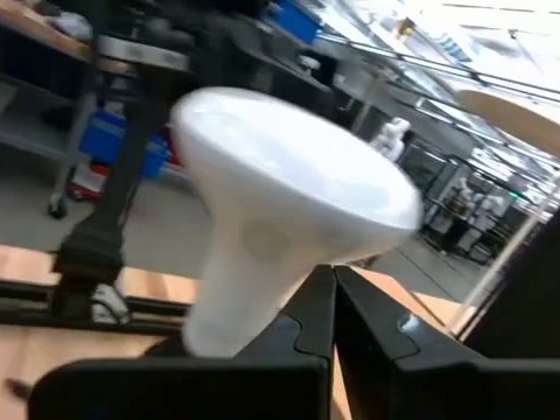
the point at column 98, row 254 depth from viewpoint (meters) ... 0.51
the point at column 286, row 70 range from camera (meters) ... 0.21
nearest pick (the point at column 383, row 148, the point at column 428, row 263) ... point at column 383, row 148
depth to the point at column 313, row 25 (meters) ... 3.23
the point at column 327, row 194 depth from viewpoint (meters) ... 0.12
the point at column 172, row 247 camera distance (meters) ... 2.59
